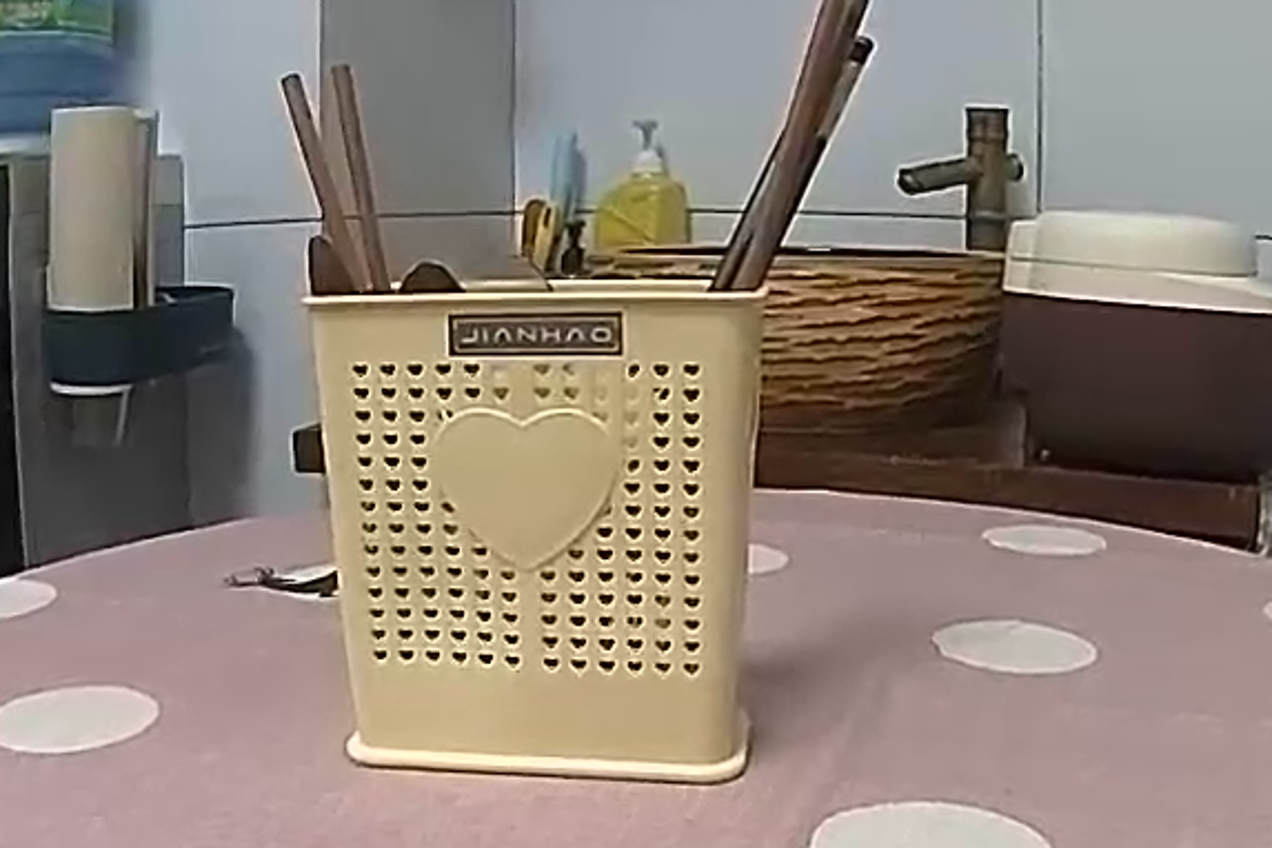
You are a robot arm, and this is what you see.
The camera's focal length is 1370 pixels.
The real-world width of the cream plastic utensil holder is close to 13.0 centimetres.
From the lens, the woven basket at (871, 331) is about 104.3 centimetres away.
